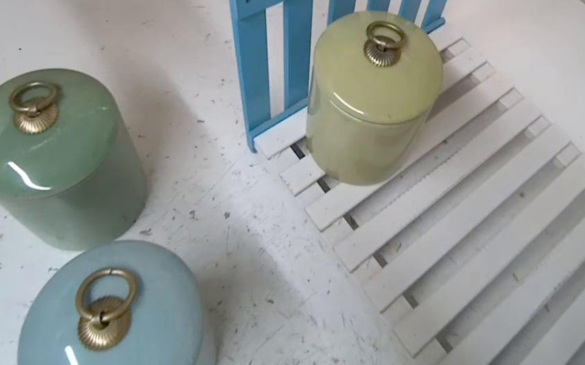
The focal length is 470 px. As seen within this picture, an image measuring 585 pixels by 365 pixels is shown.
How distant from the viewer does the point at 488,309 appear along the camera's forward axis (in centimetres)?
31.5

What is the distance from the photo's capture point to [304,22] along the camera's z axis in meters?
0.294

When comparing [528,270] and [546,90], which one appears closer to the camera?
[528,270]

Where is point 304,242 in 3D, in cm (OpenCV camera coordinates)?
(1.0, 3.8, 33.7)

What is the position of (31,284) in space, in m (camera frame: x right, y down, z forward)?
(-0.166, 0.060, 0.318)

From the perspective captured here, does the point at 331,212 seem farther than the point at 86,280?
Yes

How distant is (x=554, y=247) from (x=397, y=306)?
0.414 ft

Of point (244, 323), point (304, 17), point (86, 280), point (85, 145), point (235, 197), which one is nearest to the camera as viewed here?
point (86, 280)

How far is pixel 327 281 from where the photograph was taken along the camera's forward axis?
325mm

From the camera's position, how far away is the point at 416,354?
29.8 cm

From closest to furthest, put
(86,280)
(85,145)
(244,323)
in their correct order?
(86,280)
(85,145)
(244,323)

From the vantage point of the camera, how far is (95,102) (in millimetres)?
272

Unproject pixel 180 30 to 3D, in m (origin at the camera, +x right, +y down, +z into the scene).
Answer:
(-0.098, -0.128, 0.415)

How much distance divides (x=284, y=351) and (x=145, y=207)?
136mm

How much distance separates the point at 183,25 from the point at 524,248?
0.330 meters

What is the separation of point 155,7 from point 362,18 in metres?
0.229

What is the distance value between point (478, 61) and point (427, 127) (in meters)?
0.091

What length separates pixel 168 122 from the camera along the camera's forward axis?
374 millimetres

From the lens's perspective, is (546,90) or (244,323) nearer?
(244,323)

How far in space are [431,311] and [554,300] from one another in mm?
93

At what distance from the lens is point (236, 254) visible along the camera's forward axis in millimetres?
332

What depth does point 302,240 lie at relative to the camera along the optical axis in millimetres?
338

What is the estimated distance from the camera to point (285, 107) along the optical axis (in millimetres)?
360
